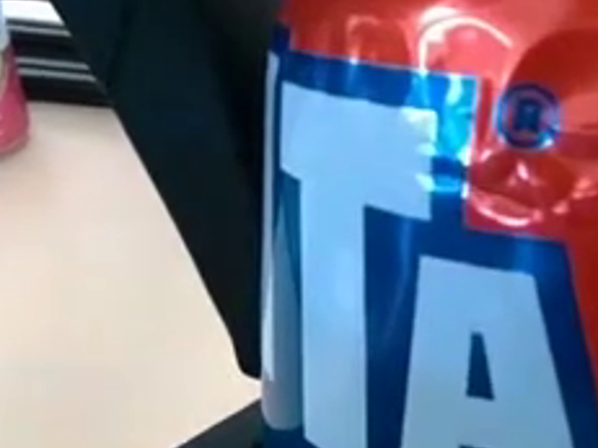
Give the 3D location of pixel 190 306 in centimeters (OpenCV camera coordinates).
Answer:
(-4.8, 3.9, 40.4)

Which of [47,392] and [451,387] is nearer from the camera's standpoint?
[451,387]

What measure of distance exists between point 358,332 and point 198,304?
0.348 m

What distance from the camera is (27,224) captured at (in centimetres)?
46.1

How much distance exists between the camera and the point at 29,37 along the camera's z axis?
594 mm

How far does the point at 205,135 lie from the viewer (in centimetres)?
7.7

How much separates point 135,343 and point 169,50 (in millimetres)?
325

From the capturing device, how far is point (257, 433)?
0.092 m

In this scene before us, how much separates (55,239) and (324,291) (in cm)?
40.4

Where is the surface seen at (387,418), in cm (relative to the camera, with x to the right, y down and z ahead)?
(0.7, 1.4, 6.2)

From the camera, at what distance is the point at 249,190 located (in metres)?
0.080

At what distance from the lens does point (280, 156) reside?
6.6 cm

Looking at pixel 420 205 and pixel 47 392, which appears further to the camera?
pixel 47 392

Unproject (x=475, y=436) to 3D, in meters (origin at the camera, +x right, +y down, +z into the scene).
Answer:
(0.013, 0.015, 0.058)

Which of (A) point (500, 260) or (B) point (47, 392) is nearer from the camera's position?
(A) point (500, 260)

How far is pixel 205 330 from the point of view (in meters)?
0.392

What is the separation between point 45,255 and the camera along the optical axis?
440mm

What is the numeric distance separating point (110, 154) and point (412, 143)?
477 millimetres

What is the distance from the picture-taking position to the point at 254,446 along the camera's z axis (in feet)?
0.293

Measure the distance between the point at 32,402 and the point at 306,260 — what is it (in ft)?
1.053

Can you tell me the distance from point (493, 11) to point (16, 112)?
1.604 feet
